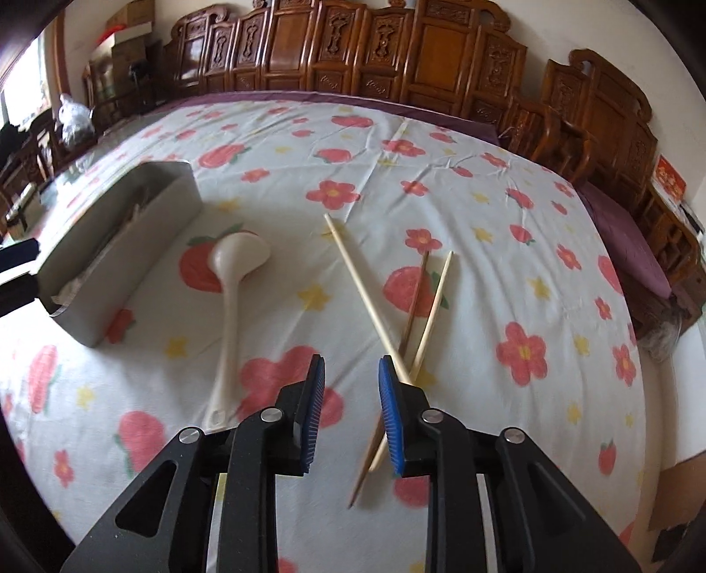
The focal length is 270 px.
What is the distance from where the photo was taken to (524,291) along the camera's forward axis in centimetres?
22.3

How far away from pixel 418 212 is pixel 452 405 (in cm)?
19.6

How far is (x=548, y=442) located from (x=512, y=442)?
143 millimetres

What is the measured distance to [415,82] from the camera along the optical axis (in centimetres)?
84.3

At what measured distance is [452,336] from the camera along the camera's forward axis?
191mm

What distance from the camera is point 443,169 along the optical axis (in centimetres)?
34.3

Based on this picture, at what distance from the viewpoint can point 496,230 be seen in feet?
0.89

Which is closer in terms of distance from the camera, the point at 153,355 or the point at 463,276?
the point at 153,355

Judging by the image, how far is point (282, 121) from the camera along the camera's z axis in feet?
1.37

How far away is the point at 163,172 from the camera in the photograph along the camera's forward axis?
24.1 centimetres

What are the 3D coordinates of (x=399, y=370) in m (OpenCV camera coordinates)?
(0.031, 0.047, 0.170)

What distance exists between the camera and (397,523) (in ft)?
0.38

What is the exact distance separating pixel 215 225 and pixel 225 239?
0.194ft

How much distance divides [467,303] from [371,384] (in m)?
0.11

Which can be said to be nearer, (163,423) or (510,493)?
(510,493)

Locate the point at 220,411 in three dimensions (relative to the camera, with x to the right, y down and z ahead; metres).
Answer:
(-0.083, 0.073, 0.148)

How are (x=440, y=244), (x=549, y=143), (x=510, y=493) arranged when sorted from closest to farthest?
(x=510, y=493), (x=440, y=244), (x=549, y=143)
